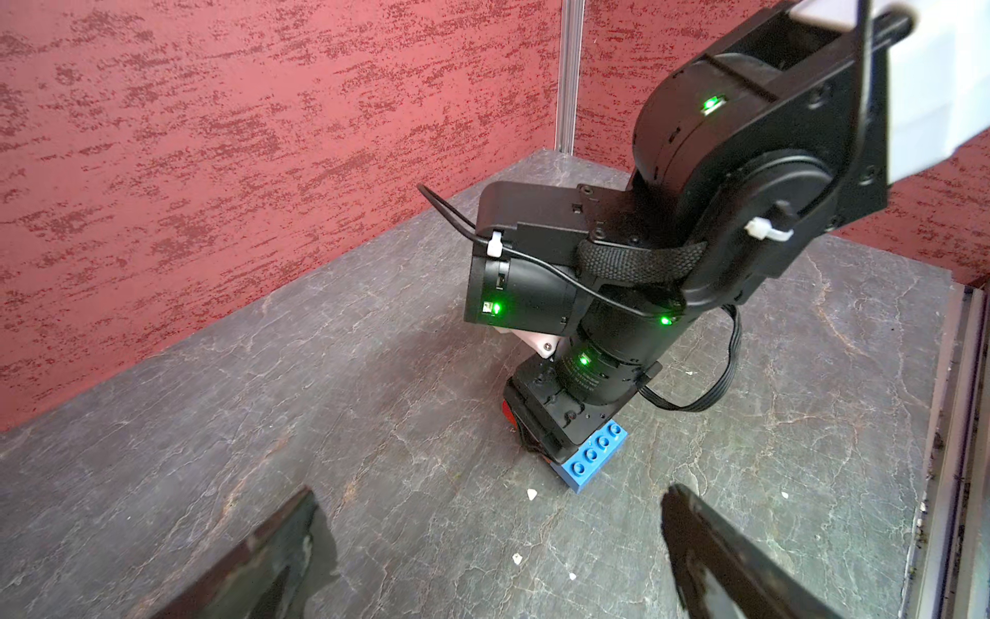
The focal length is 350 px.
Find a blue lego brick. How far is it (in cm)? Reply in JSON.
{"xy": [603, 443], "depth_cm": 29.5}
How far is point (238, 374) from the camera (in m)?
0.428
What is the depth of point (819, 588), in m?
0.254
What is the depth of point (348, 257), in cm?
58.5
